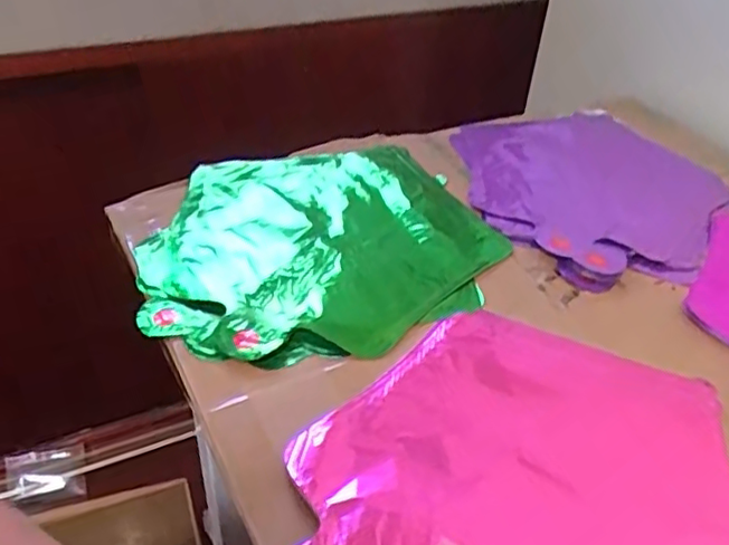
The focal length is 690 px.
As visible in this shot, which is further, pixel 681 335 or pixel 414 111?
pixel 414 111

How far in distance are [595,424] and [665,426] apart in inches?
1.69

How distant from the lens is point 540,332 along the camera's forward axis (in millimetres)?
459

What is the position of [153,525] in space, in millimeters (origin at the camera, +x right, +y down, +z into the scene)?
(-270, 324, 885)

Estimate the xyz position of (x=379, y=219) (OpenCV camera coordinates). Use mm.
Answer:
(12, -43, 556)

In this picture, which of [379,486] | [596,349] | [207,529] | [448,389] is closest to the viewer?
[379,486]

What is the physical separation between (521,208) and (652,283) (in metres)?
0.118

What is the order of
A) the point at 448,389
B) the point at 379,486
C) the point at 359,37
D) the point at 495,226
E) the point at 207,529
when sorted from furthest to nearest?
1. the point at 359,37
2. the point at 207,529
3. the point at 495,226
4. the point at 448,389
5. the point at 379,486

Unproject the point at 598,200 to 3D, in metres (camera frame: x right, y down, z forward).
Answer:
(0.199, -0.061, 0.588)

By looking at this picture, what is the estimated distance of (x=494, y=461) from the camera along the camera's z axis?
14.58 inches

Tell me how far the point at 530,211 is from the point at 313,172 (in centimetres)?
18.8

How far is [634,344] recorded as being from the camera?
46.1 centimetres

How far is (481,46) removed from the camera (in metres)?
1.145

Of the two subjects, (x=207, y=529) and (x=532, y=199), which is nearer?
(x=532, y=199)

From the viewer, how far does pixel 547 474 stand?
1.203 ft

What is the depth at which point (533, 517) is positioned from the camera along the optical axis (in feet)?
1.129

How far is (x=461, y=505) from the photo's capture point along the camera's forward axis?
1.152 ft

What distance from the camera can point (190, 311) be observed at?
452 millimetres

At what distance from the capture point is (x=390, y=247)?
527mm

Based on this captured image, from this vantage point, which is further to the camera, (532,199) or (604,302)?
(532,199)

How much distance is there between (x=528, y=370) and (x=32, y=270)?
0.615 meters

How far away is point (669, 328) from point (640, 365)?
0.049 m

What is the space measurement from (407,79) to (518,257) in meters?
0.660
